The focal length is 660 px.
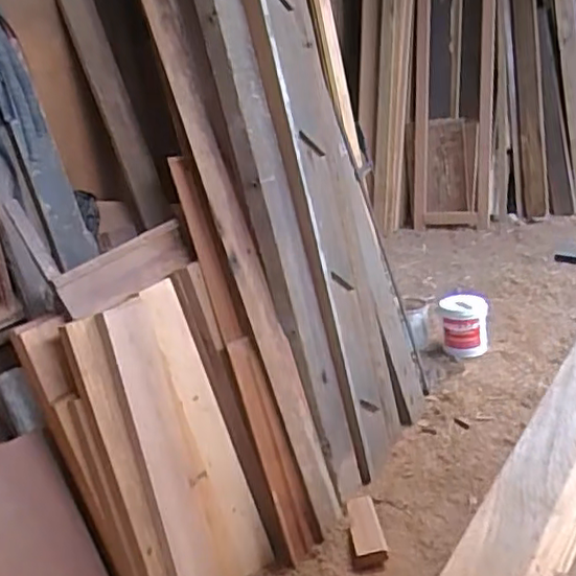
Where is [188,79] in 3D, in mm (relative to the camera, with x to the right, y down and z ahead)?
(-246, -514, 1589)

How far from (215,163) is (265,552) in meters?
1.00

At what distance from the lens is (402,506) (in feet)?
6.19

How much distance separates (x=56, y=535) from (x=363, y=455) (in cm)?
92.8

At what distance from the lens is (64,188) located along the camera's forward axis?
5.152ft

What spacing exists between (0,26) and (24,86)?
13.1 centimetres

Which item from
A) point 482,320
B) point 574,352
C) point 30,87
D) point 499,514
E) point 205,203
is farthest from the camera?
point 482,320

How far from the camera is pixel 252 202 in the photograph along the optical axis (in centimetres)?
172.9

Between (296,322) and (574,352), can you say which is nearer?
(574,352)

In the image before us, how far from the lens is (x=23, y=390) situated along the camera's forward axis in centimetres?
148.1

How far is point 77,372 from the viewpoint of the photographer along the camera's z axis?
1345 millimetres

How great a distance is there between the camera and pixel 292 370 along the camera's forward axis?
1.72 metres

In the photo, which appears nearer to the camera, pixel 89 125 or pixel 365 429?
pixel 89 125

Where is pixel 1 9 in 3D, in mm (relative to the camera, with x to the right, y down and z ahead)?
(-657, -637, 1458)

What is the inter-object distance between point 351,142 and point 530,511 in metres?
1.76

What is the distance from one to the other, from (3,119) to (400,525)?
1.43 m

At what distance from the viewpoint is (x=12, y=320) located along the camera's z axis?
147.8cm

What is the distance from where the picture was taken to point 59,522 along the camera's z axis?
4.624 feet

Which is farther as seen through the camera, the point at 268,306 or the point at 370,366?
the point at 370,366

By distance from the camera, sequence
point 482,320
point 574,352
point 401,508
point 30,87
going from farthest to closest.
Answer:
1. point 482,320
2. point 401,508
3. point 30,87
4. point 574,352

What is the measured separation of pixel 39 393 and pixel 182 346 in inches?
13.13

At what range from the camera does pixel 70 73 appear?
1617 millimetres

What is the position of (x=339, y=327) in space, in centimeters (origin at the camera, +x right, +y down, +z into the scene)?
(15.0, 11.5, 194.3)
